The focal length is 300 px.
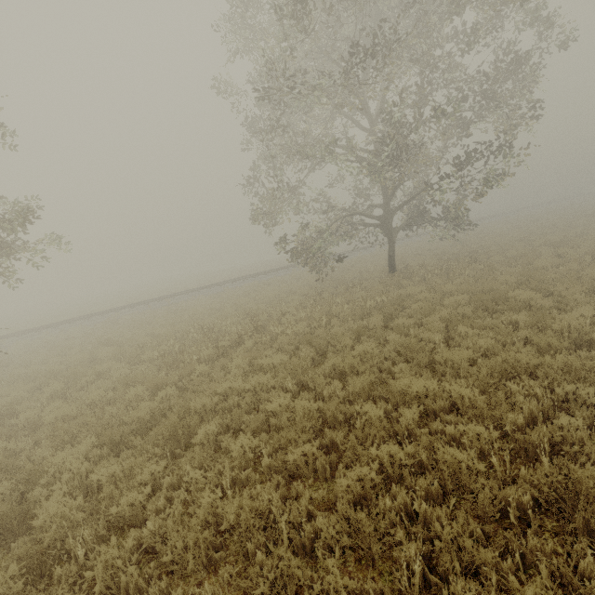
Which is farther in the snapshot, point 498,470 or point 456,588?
point 498,470

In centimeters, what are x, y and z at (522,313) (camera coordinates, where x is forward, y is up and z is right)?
(826, -45, 623)

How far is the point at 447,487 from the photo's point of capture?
384 cm

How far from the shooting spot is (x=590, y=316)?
7.22 meters

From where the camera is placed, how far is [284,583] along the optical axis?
10.4 ft

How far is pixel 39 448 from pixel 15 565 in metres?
4.04

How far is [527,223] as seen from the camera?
91.3 feet

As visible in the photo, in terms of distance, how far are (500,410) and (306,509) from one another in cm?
331

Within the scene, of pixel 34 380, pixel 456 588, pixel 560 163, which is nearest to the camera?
pixel 456 588

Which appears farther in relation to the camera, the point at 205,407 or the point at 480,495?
the point at 205,407

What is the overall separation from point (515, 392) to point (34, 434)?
1077 centimetres

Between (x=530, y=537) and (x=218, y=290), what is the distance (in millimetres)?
25118

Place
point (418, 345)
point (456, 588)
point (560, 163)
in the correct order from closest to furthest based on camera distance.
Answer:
point (456, 588)
point (418, 345)
point (560, 163)

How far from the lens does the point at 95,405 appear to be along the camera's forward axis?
809cm

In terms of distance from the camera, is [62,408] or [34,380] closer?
[62,408]

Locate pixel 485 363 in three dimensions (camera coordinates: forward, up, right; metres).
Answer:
(6.23, -1.39, 3.94)

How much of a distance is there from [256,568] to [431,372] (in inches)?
186

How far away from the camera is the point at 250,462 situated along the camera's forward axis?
5.15 m

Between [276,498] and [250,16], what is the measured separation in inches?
663

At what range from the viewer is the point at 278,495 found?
4.06 metres

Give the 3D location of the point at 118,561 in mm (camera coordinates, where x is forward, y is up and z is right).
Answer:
(3389, -3013, -2038)

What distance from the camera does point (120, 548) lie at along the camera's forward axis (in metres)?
3.76

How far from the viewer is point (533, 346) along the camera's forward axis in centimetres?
680
